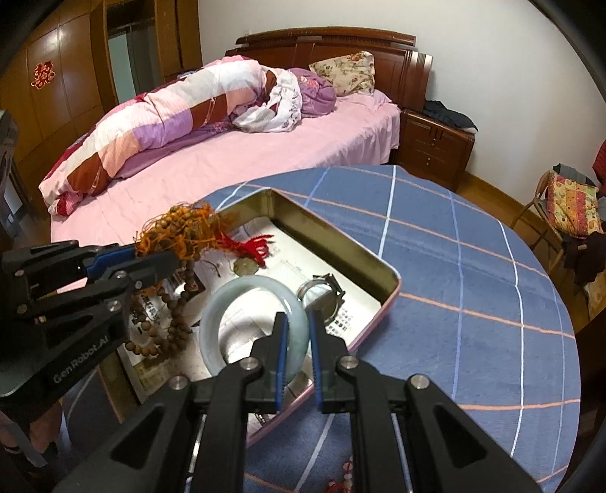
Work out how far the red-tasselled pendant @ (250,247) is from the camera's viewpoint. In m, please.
0.209
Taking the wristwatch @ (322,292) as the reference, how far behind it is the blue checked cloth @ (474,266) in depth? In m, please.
0.030
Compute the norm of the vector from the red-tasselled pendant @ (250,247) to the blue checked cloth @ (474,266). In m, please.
0.239
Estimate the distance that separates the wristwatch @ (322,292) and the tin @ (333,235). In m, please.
0.046
